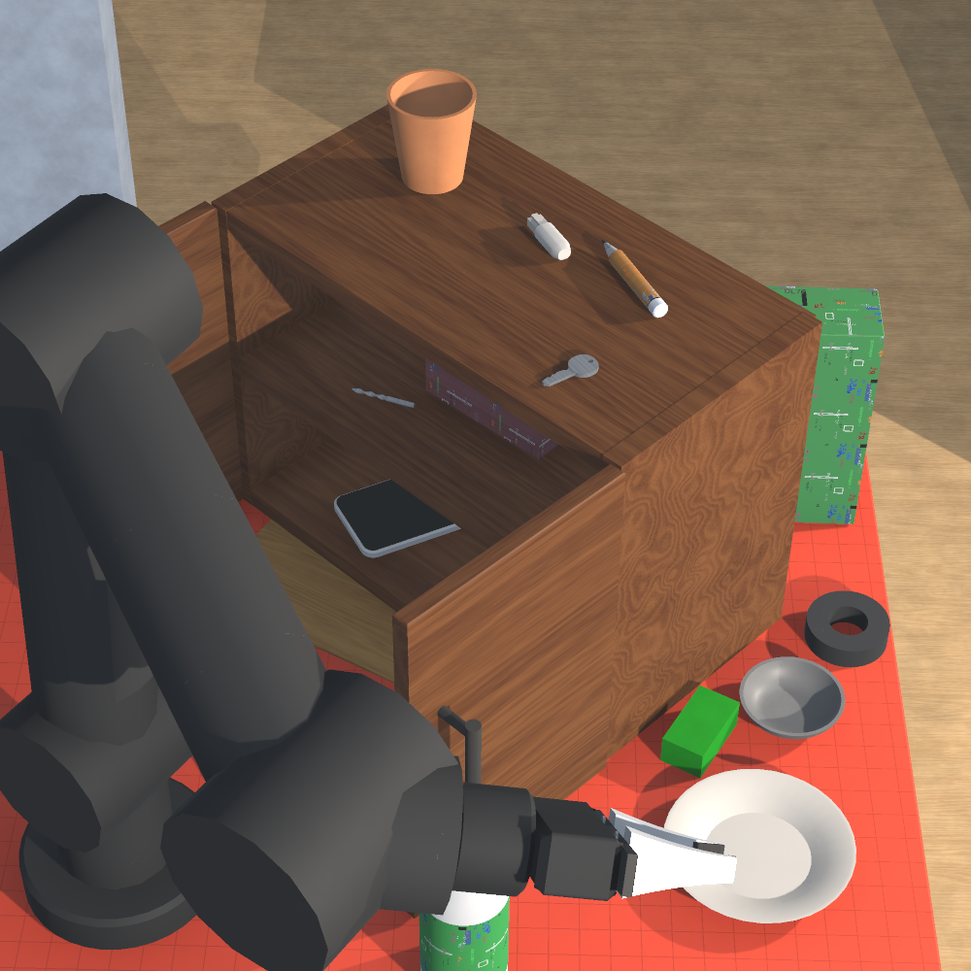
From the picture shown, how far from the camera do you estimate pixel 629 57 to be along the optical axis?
3.935m

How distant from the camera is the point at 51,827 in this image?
1.557 meters

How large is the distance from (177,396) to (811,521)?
32.27 inches

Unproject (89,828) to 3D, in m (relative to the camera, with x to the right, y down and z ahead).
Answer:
(-0.265, 0.230, 1.521)

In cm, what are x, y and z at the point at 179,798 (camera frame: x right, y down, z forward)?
(-22.6, 23.1, 168.0)

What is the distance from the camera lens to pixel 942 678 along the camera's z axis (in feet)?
9.497

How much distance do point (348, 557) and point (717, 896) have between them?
43.9 centimetres

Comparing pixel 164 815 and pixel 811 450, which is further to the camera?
pixel 811 450

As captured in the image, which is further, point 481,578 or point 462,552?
point 462,552

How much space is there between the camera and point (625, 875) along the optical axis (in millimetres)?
1155

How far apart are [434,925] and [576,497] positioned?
1.002ft

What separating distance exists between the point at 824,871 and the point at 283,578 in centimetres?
51.7

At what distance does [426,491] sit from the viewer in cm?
173.4

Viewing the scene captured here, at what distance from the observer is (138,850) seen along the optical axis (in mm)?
1599

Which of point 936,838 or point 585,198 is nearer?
point 585,198

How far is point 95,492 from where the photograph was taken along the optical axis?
1.221 m

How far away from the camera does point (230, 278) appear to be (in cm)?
178.6
